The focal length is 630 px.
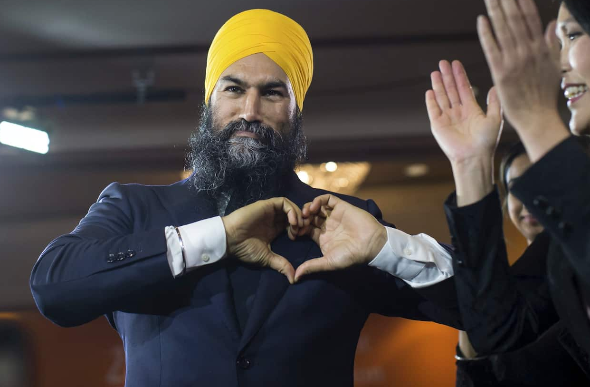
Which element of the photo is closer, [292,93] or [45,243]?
[292,93]

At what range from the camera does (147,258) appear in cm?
152

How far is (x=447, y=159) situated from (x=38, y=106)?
13.1 feet

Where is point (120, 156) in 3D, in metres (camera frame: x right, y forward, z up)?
(-1.66, 5.99, 0.35)

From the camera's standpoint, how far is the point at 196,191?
1.92 m

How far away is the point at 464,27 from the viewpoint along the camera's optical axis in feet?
14.6

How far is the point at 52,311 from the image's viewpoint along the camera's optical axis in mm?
1532

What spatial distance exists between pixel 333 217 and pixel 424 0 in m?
2.78

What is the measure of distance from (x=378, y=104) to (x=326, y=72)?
94cm

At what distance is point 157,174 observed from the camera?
22.5 feet

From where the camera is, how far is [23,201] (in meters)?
7.57

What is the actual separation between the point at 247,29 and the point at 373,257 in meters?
0.94

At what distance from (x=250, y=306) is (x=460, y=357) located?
39.8 inches

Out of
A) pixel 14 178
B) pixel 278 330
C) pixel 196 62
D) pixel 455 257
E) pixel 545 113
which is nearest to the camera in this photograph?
pixel 545 113

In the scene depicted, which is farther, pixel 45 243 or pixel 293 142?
pixel 45 243

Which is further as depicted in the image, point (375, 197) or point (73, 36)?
point (375, 197)

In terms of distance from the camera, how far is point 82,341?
5.03 metres

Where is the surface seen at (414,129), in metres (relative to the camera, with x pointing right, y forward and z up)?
(1.15, 6.04, 0.62)

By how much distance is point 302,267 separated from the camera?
5.36 feet

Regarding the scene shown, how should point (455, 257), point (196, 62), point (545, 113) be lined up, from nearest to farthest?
1. point (545, 113)
2. point (455, 257)
3. point (196, 62)

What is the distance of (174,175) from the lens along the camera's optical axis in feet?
23.8

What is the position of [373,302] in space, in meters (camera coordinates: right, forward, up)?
(0.22, 1.79, -0.31)

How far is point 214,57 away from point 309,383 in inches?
45.2
